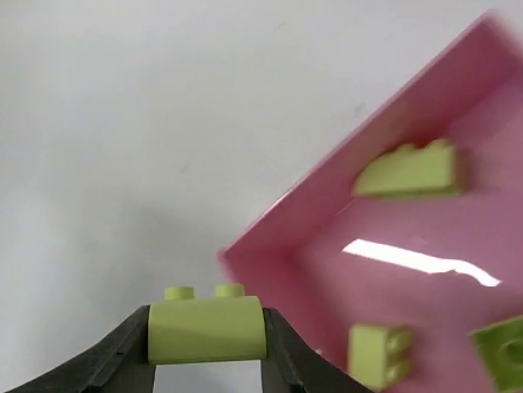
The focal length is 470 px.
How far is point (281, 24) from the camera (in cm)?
32.1
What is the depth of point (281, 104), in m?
0.320
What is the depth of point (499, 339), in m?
0.217
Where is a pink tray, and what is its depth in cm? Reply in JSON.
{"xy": [494, 253], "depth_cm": 23.8}
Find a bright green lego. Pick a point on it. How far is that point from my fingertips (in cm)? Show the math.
Where the fingertips would meet: pixel (208, 319), depth ≈ 14.9 cm
Bright green lego: pixel (220, 328), depth ≈ 12.9 cm
Forward = object depth - fingertip depth = 12.9 - 14.9 = -2.0 cm
Right of the fingertips ≈ 0.4 cm
Down from the fingertips ≈ 0.0 cm
Distance = √(forward² + right² + down²) = √((-2.0)² + 0.4² + 0.0²) = 2.0 cm
